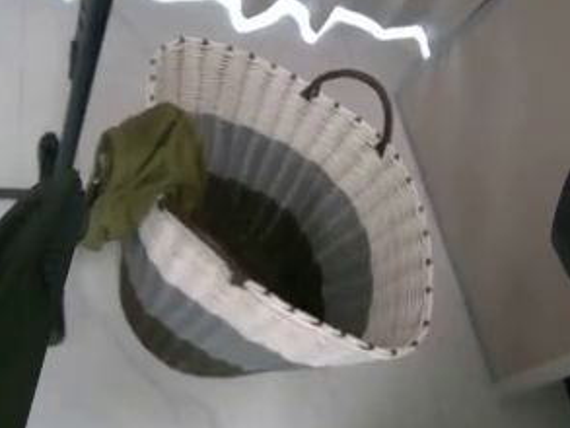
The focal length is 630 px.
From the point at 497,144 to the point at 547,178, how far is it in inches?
6.14

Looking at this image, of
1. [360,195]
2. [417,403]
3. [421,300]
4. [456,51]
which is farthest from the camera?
[456,51]

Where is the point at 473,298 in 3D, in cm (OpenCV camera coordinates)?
(42.9, 19.2, 144.6)

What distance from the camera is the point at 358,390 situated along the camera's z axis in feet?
4.16

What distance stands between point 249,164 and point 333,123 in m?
0.21

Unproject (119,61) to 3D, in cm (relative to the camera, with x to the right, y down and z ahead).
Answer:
(-37.1, -34.3, 139.7)

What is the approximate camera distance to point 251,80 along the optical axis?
37.69 inches

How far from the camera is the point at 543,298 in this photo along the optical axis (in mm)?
1294

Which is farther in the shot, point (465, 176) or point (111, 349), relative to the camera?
point (465, 176)

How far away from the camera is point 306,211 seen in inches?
44.03

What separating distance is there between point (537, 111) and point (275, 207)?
2.048ft

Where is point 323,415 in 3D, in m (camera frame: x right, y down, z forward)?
(0.074, 0.385, 1.213)

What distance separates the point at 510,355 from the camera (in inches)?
53.23

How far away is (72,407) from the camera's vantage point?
1.04 meters

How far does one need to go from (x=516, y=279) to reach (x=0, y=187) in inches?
41.67

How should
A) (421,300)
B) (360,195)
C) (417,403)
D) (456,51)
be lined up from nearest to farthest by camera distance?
(421,300) → (360,195) → (417,403) → (456,51)

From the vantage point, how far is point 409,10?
176.7 centimetres

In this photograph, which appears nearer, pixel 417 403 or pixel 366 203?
pixel 366 203

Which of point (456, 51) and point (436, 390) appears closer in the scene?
point (436, 390)

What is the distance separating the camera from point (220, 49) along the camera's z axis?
916mm

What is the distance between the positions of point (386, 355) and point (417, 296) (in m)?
0.12

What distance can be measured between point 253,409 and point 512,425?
0.60 metres

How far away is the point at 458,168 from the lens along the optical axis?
1.52 meters
